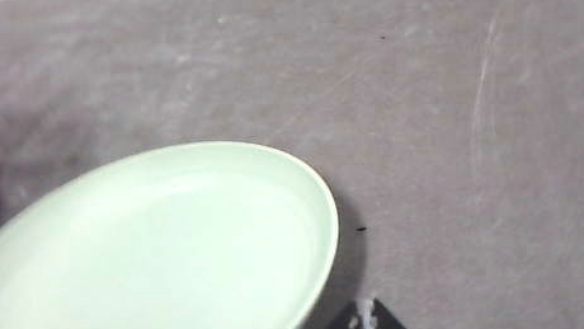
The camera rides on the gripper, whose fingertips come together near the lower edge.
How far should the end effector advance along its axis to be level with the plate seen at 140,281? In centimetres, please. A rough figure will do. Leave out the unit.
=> 15
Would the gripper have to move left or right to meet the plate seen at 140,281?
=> left
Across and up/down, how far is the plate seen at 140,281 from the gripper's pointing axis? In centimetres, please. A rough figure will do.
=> 12 left, then 8 down
